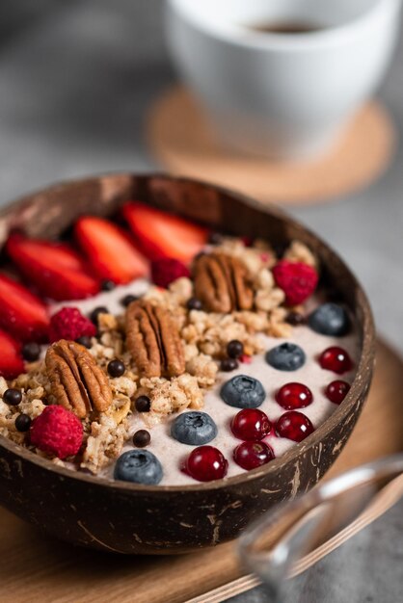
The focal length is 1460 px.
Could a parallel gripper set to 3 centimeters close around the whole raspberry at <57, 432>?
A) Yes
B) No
A
